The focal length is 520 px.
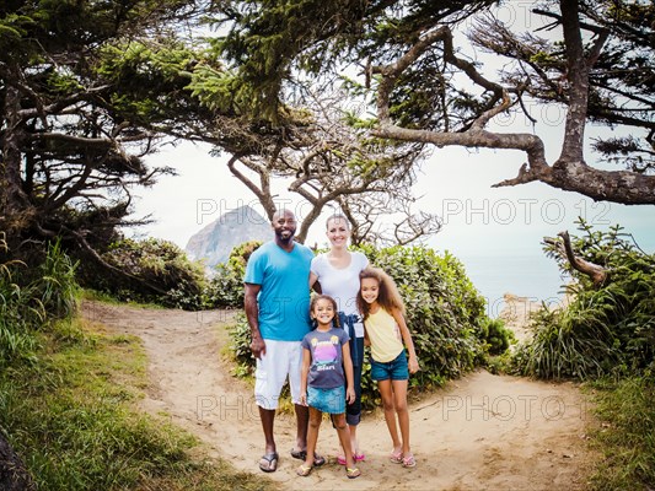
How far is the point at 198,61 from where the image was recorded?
422 inches

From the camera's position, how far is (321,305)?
15.6 feet

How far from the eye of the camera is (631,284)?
304 inches

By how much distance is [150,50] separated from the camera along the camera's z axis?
10.4 m

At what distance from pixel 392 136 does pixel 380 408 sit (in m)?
3.43

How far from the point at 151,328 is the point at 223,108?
5342mm

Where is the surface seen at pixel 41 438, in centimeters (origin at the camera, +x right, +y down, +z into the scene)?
(-262, 177, 469)

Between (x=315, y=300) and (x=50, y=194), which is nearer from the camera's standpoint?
(x=315, y=300)

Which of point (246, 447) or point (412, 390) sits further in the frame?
point (412, 390)

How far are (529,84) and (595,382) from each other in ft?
14.0

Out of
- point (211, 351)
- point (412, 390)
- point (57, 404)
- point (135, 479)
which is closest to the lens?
point (135, 479)

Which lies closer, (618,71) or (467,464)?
(467,464)

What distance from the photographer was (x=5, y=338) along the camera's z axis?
248 inches

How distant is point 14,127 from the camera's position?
9894 millimetres

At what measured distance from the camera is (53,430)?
481 centimetres

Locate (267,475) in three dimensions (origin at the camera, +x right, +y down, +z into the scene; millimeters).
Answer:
(-576, 2199, 4931)

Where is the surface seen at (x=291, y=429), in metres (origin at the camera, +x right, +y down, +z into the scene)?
(-0.44, 2.25, 6.33)

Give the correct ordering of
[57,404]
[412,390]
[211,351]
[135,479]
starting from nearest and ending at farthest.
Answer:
[135,479] → [57,404] → [412,390] → [211,351]

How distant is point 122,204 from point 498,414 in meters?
13.0

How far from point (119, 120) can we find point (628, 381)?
12.1m

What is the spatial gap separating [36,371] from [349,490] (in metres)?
4.06

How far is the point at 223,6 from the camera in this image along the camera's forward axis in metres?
7.24

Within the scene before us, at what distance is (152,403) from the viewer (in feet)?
20.7
